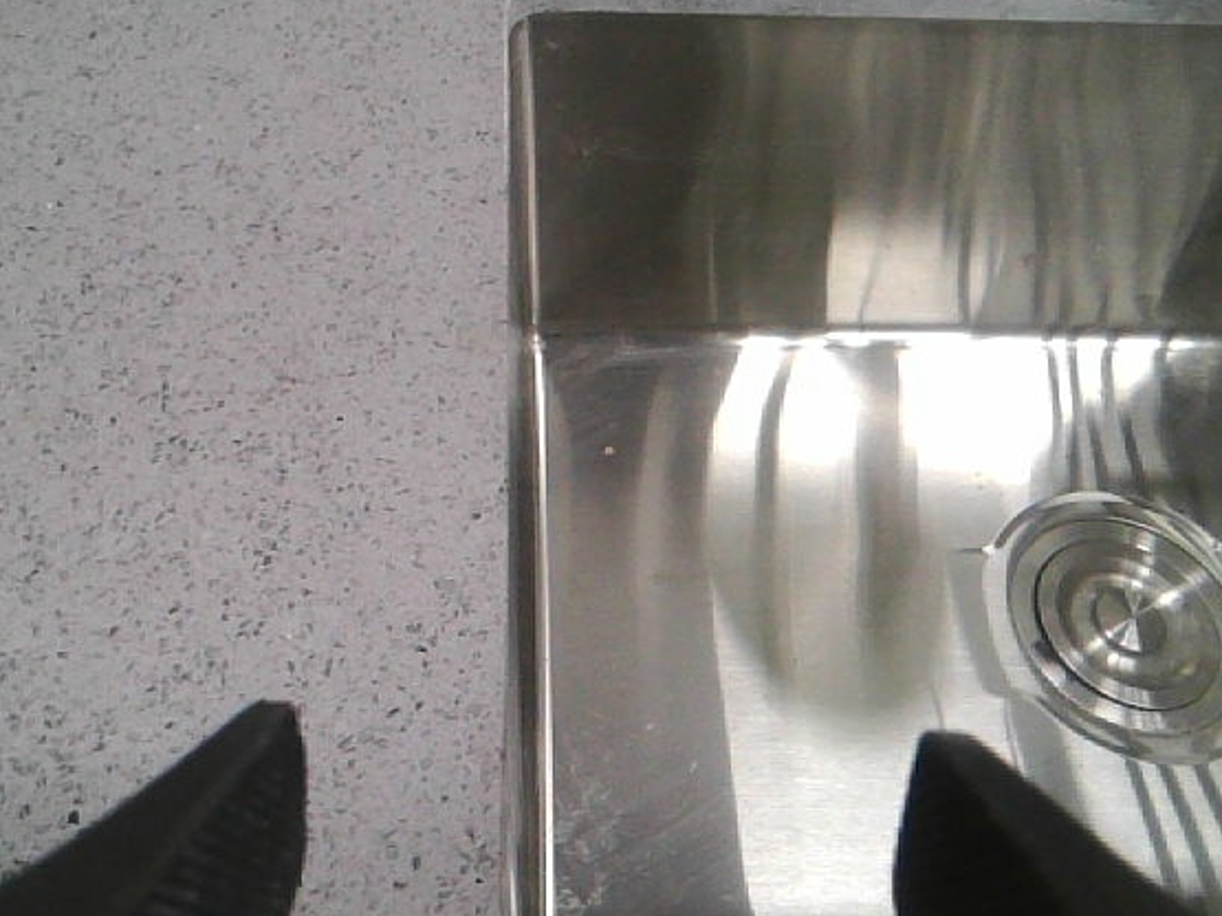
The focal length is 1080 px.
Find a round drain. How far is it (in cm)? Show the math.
Position in the image: (1137, 617)
Opposite edges: (1092, 495), (1189, 760)
Apparent size = √((1189 - 1092)² + (760 - 495)²) = 282 px
Actual size ≈ 13.2 cm
Depth = focal length × actual size / apparent size = 1080 × 13.2 / 282 = 50.6 cm
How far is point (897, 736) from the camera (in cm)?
46.9
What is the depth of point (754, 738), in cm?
44.2
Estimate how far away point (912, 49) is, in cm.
42.8
